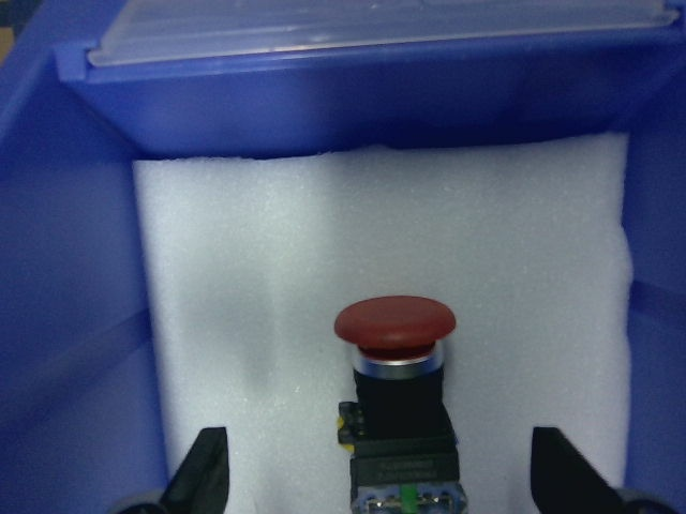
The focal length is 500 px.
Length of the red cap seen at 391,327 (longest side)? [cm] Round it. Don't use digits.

Four centimetres.

